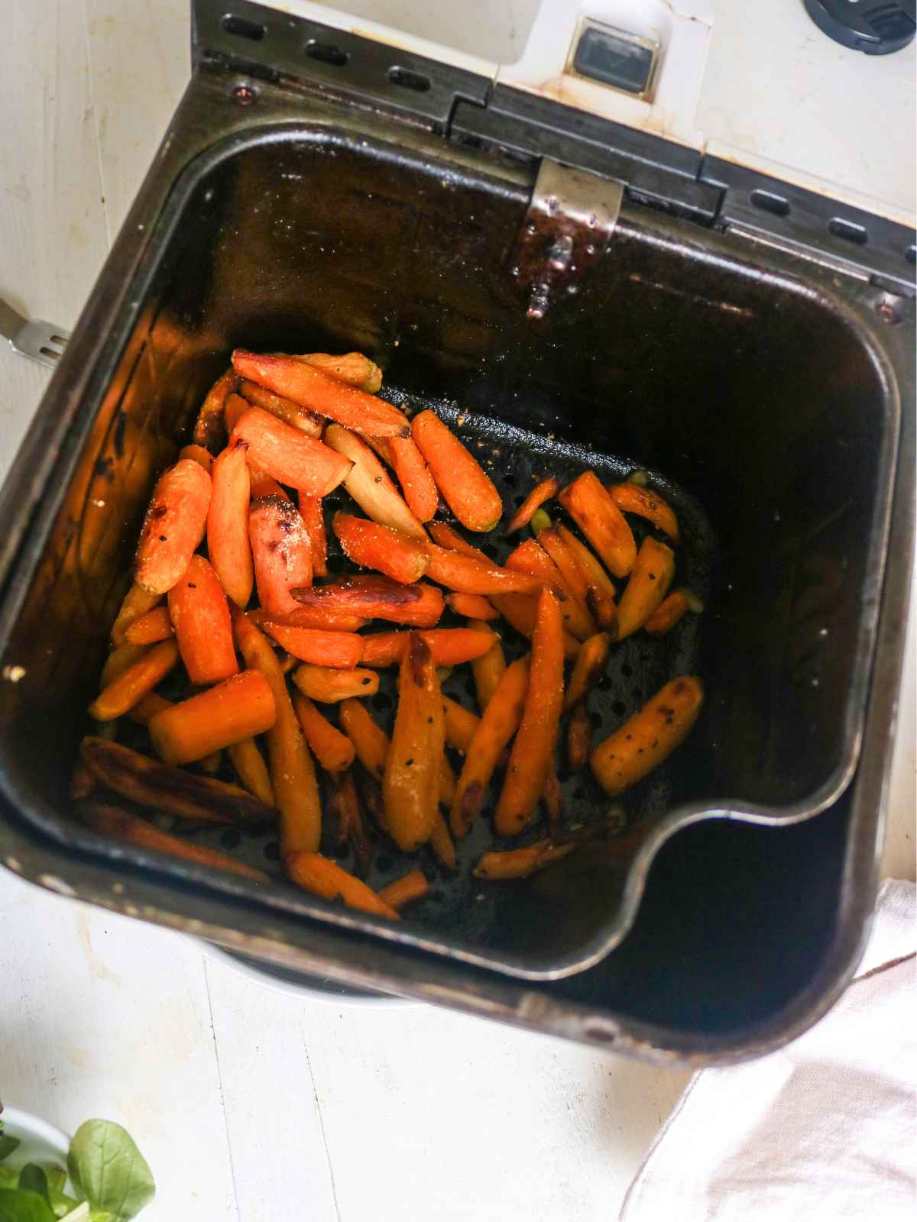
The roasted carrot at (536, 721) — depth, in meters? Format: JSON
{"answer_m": 0.431}
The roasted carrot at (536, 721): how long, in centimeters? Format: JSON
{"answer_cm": 8.0}
